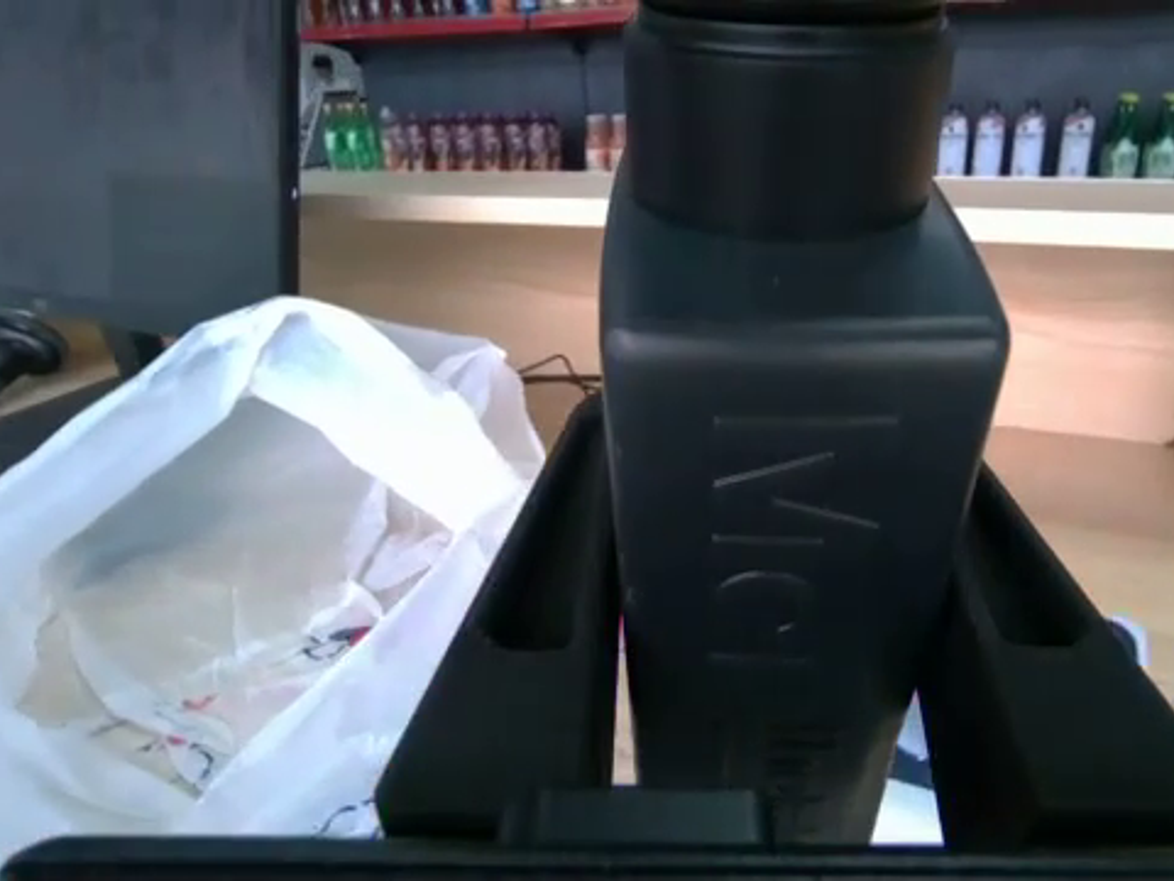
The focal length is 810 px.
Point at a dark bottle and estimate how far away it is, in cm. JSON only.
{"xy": [803, 321], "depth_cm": 6.3}
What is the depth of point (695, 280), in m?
0.067
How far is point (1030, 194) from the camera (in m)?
0.475
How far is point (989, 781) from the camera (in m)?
0.072
